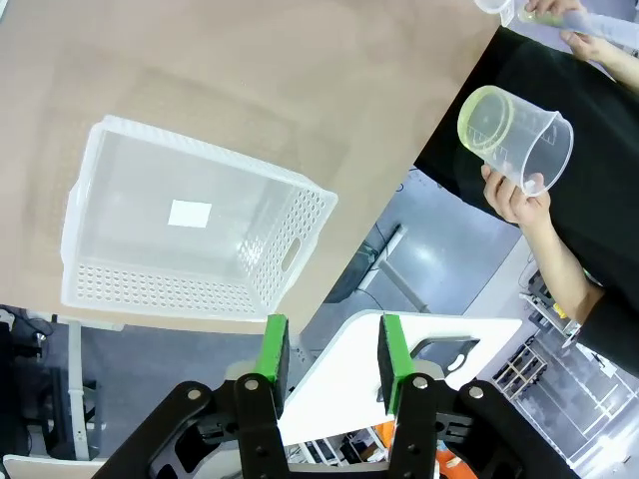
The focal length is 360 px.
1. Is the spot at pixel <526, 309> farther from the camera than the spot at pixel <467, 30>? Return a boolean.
True
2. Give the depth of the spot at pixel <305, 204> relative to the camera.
Approx. 0.47 m.
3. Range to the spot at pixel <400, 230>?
Approx. 2.15 m.
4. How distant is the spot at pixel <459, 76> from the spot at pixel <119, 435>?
Approx. 2.79 m.
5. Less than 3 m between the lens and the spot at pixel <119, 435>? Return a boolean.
True
